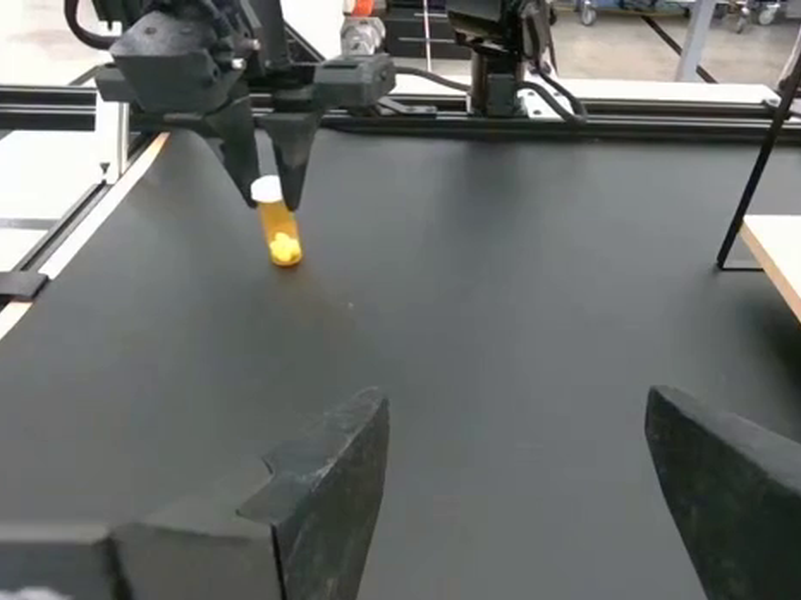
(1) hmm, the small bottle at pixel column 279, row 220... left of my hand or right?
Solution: Should be left.
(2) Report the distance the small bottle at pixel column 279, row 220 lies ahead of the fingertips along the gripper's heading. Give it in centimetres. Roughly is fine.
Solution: I'd say 30 centimetres.
